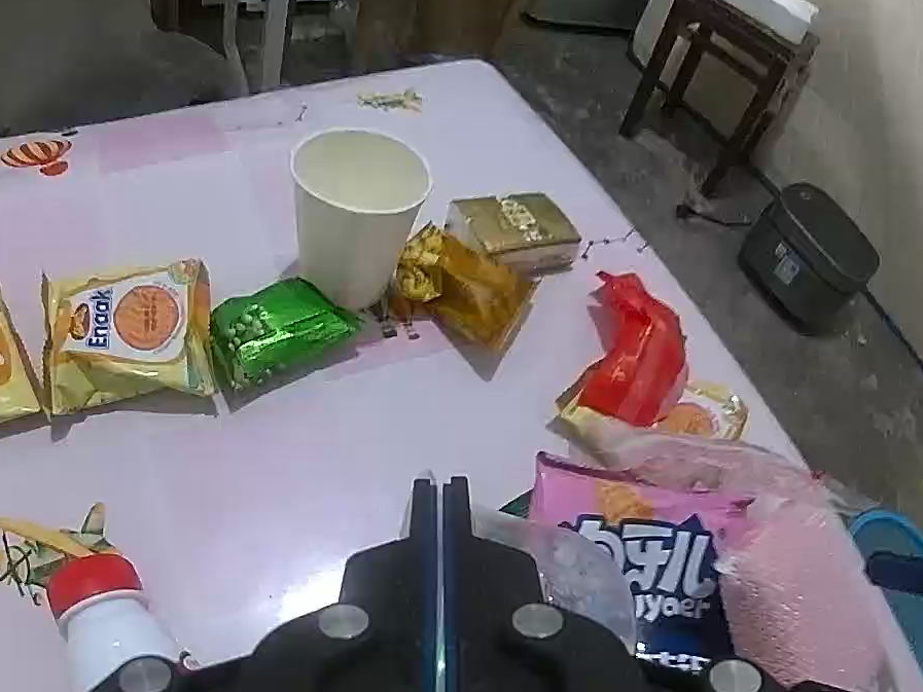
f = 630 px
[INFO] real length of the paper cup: 9.0 cm
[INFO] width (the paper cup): 6.1 cm
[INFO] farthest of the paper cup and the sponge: The paper cup
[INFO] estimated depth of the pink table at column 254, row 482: 27.9 cm
